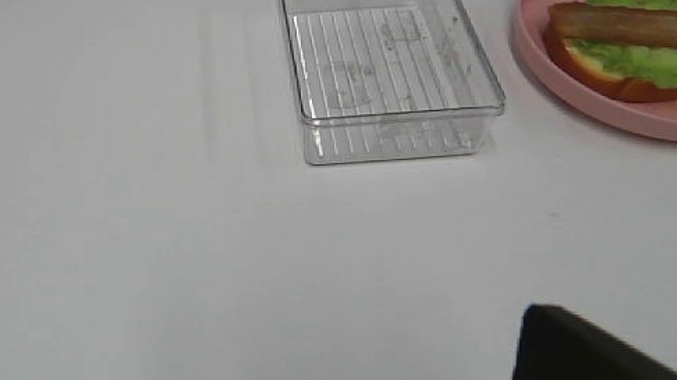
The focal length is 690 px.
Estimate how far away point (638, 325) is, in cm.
39.2
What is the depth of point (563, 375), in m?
0.11
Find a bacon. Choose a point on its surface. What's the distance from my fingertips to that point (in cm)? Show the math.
Where the fingertips would meet: pixel (237, 357), depth ≈ 12.1 cm
Bacon: pixel (577, 20), depth ≈ 51.5 cm
Ahead = object depth - fingertip depth = 51.5 - 12.1 = 39.4 cm
Right of the fingertips ≈ 25.2 cm
Down from the fingertips ≈ -14.8 cm
Total distance = √(ahead² + right² + down²) = √(39.4² + 25.2² + (-14.8)²) = 49.1 cm
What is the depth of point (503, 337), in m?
0.39
